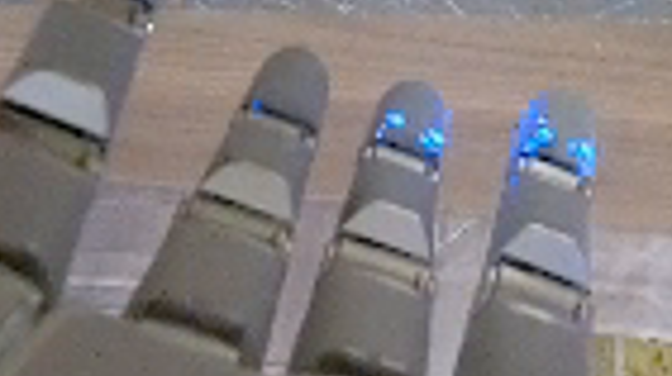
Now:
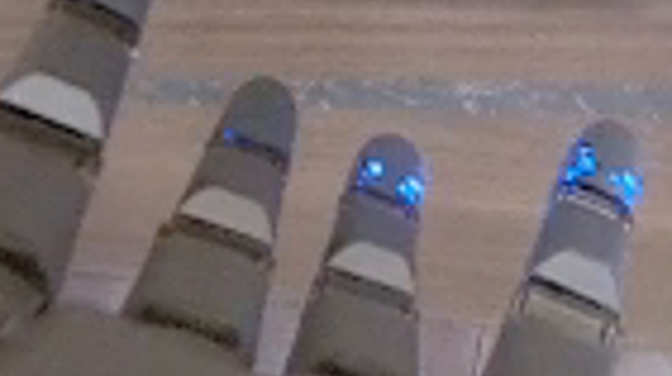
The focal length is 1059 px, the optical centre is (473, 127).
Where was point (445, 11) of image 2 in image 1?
out of view
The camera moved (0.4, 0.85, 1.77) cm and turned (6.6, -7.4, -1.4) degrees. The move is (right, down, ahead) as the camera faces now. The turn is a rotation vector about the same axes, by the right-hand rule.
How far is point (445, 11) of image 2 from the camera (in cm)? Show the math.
Same point in image 1: out of view, so can't triangulate
Depth ≈ 25.7 cm
